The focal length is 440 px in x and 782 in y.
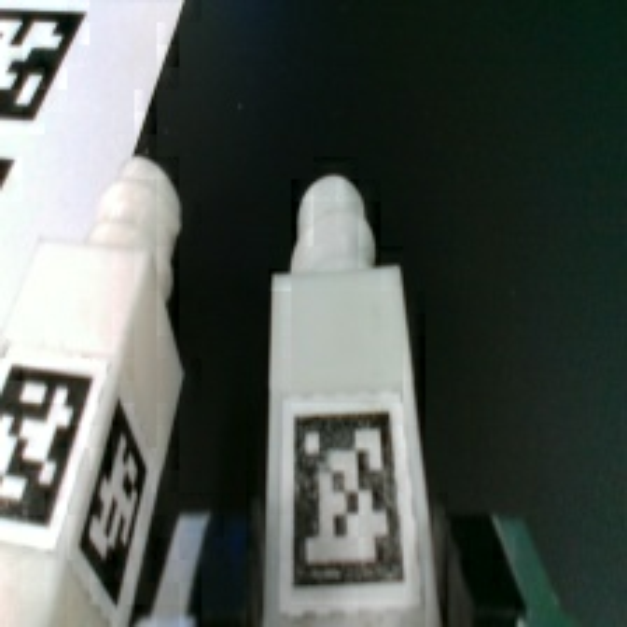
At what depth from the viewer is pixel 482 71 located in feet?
0.58

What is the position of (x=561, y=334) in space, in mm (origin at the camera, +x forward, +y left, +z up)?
(128, -70, -4)

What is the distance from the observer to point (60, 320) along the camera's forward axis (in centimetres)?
9.7

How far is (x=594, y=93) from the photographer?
169mm

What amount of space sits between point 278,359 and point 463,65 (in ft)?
0.42

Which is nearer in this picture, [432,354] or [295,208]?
[432,354]

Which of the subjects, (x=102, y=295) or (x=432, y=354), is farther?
(x=432, y=354)

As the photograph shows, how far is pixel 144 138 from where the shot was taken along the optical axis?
6.63 inches

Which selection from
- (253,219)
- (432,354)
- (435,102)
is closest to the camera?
(432,354)

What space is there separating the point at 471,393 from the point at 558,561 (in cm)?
3.0

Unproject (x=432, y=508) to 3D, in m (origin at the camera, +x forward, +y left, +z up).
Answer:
(0.109, -0.028, -0.028)

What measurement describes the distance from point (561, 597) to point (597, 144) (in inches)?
3.98

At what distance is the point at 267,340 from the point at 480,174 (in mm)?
82

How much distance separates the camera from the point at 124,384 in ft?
0.31

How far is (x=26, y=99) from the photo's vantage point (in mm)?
181

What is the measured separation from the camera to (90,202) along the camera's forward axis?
15.5 cm

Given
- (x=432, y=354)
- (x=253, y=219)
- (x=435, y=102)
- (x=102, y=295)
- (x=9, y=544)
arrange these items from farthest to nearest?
(x=435, y=102) > (x=253, y=219) > (x=432, y=354) > (x=102, y=295) > (x=9, y=544)

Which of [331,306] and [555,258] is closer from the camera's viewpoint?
[331,306]

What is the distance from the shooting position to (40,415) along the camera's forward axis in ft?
0.29

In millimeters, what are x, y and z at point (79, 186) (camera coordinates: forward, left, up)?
(159, 85, 25)

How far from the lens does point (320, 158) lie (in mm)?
161

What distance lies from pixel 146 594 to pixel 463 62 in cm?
15.6
